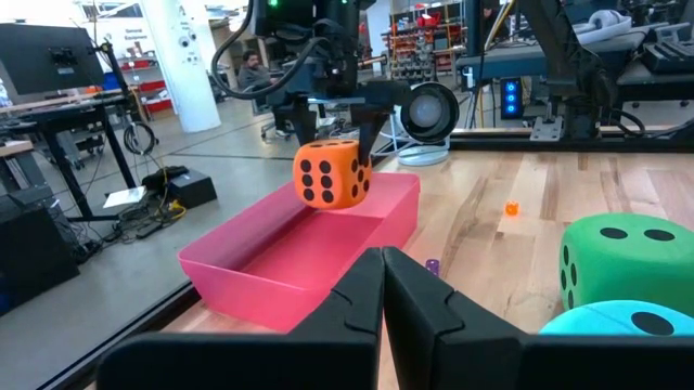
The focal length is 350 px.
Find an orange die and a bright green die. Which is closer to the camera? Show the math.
Orange die: at (331, 178), depth ≈ 40.1 cm
Bright green die: at (627, 250), depth ≈ 23.7 cm
Depths: 23.7 < 40.1
Closer: bright green die
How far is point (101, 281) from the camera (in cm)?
218.6
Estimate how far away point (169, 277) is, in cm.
210.9
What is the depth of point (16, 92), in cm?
201.5
